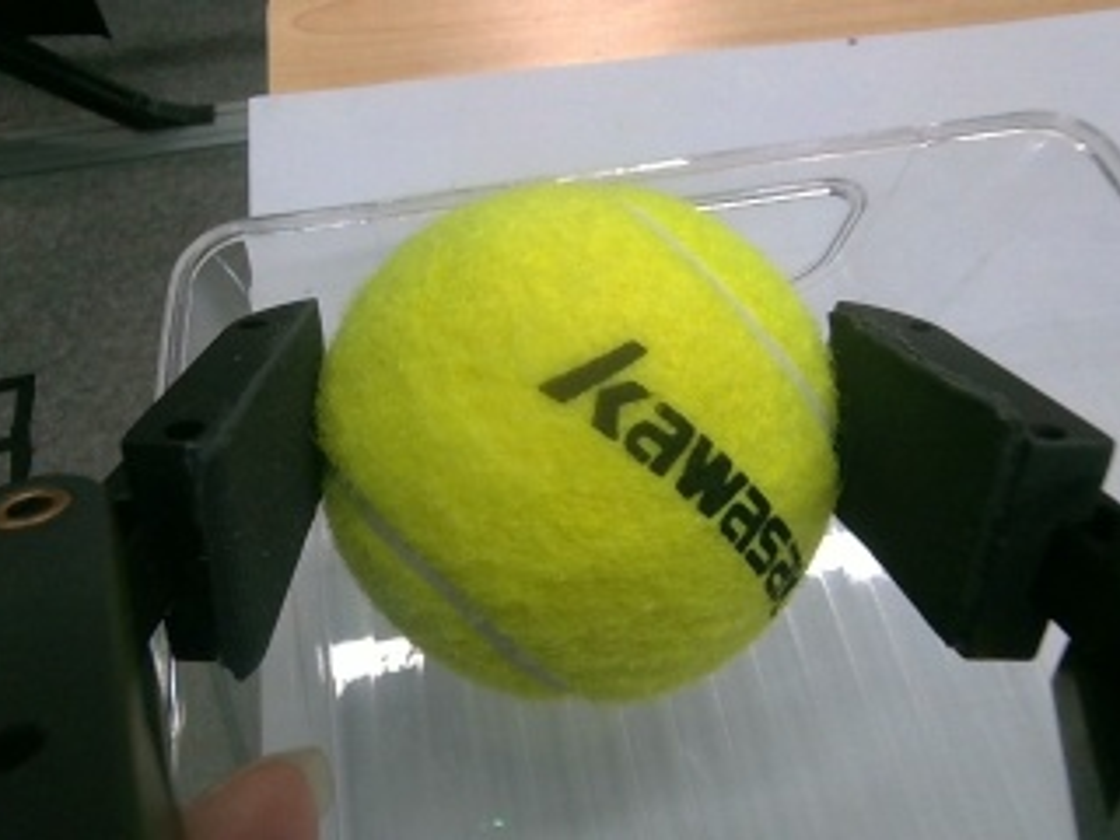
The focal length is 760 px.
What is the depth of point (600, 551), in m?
0.068
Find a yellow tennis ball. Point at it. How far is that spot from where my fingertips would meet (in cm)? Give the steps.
Where the fingertips would meet: at (558, 387), depth ≈ 10.8 cm
Yellow tennis ball: at (579, 435), depth ≈ 6.6 cm
Forward = object depth - fingertip depth = 6.6 - 10.8 = -4.2 cm
Right of the fingertips ≈ 0.0 cm
Down from the fingertips ≈ 0.6 cm
Straight-line distance = sqrt(forward^2 + right^2 + down^2) = sqrt((-4.2)^2 + 0.0^2 + 0.6^2) = 4.2 cm
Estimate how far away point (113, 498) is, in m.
0.074
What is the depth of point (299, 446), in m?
0.088
